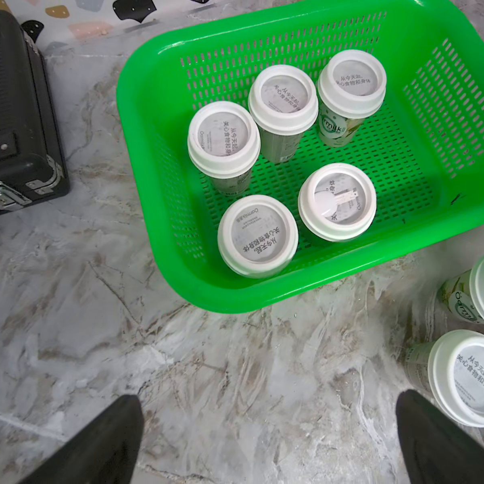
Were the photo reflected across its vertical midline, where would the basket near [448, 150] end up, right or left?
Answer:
Left.
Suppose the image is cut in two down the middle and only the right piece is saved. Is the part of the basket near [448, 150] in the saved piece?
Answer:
Yes.
